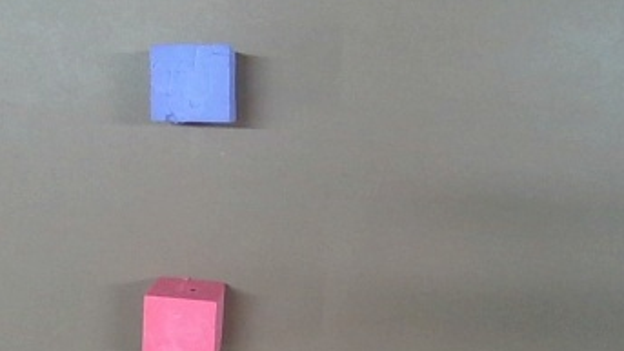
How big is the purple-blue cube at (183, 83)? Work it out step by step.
Physical size: about 6.3 cm
Opposite edges: (151, 83), (233, 83)
Size in the image = 233 - 151 = 82 px
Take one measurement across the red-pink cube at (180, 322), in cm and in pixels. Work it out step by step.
Physical size: about 6.3 cm
Opposite edges: (144, 319), (220, 326)
Size in the image = sqrt((220 - 144)^2 + (326 - 319)^2) = 76 px
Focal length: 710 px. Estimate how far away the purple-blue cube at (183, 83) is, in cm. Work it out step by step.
Distance = focal length * physical size / size in the image = 710 * 6.3 / 82 = 54.5 cm
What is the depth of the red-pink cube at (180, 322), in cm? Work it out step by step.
Distance = focal length * physical size / size in the image = 710 * 6.3 / 76 = 58.9 cm
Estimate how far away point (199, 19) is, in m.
0.591
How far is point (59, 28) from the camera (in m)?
0.597
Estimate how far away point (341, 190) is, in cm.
61.0
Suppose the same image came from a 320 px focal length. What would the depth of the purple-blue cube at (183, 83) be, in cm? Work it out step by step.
Distance = focal length * physical size / size in the image = 320 * 6.3 / 82 = 24.6 cm
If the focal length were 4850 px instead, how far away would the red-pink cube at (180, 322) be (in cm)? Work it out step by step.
Distance = focal length * physical size / size in the image = 4850 * 6.3 / 76 = 402.0 cm
